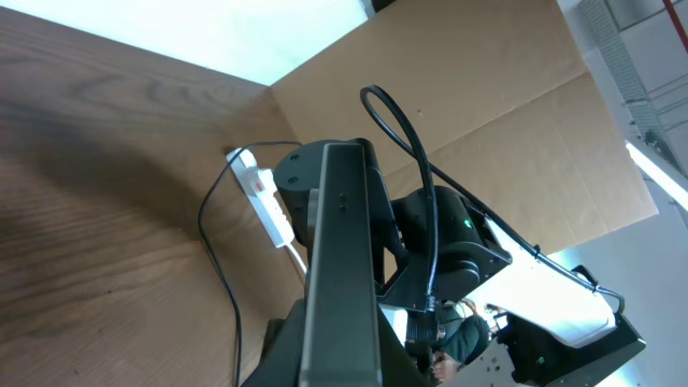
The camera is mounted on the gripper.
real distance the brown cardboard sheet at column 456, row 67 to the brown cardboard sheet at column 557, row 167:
375 mm.
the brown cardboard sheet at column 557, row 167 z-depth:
915 mm.
